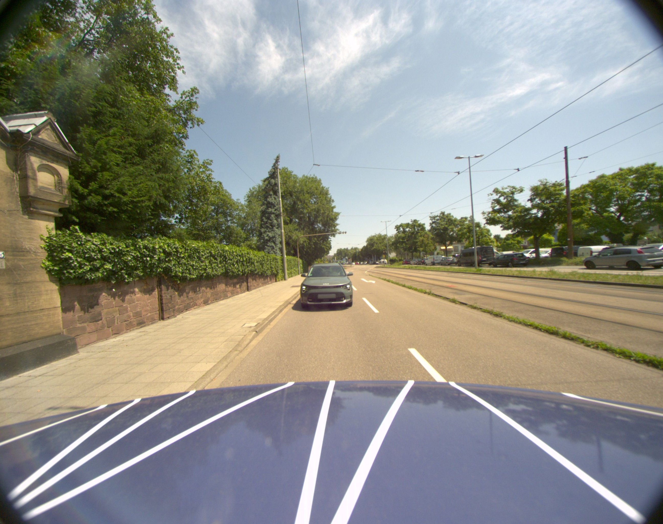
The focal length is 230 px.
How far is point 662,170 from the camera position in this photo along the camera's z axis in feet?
105

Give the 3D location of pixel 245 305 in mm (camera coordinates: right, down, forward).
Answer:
(-3617, 1669, 9619)

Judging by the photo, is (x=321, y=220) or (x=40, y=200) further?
(x=321, y=220)

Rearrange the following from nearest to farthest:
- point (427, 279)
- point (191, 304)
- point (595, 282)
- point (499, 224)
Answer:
point (191, 304), point (595, 282), point (427, 279), point (499, 224)

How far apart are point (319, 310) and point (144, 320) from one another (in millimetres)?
4954

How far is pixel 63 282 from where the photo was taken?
407cm

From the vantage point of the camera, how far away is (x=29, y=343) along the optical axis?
3683 mm

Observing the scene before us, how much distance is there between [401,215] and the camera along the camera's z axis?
21.9 m

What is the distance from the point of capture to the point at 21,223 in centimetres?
369

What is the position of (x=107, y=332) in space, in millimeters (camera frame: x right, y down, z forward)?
(-4865, 1464, 5036)

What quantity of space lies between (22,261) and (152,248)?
2495 millimetres

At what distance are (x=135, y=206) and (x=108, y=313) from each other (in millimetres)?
2437

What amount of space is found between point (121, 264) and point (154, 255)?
93 cm

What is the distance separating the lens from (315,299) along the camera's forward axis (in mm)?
7465

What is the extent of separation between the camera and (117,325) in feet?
17.4

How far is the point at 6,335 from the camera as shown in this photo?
11.2 ft

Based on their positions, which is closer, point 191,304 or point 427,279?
point 191,304

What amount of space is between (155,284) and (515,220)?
3139cm

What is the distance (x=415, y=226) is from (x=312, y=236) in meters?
40.9

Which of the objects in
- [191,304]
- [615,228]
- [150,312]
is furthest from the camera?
[615,228]

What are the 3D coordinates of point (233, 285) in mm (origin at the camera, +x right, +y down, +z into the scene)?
(-4939, 1056, 11587)

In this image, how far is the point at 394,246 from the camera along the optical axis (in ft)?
256
